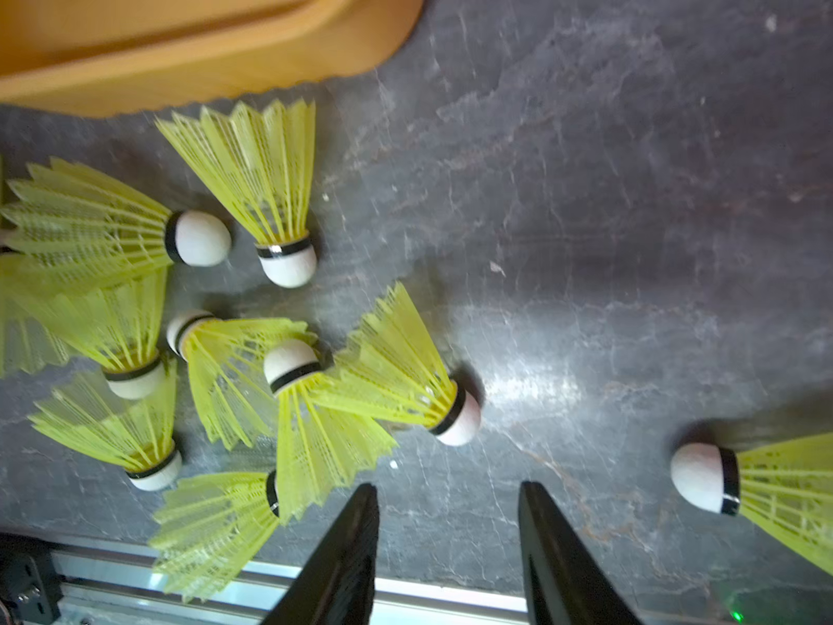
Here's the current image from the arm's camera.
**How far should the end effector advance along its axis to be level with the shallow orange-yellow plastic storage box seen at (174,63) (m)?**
Around 0.077 metres.

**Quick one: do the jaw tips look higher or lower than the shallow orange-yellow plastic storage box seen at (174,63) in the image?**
Lower.

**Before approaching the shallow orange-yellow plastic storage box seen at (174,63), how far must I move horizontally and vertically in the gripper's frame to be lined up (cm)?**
Left by 9.4 centimetres; up by 10.3 centimetres.

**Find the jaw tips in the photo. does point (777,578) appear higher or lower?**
Lower.

